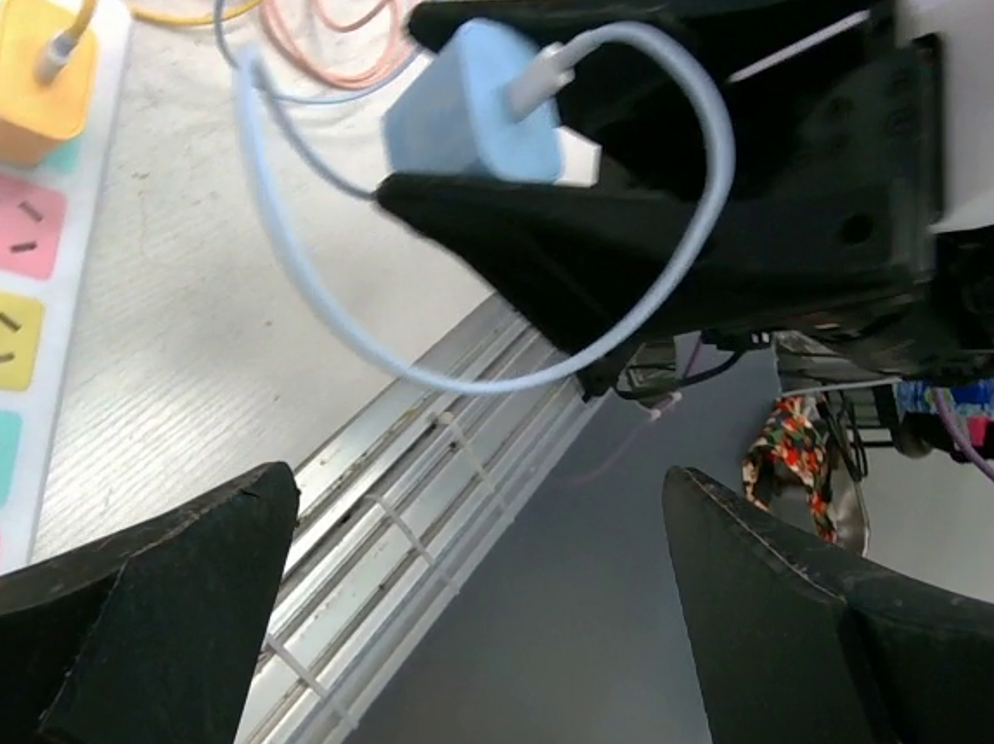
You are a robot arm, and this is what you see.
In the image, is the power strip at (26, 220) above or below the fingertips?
above
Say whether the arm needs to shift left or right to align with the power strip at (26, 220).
left
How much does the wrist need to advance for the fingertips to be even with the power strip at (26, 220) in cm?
12.4 centimetres
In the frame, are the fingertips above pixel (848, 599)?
yes
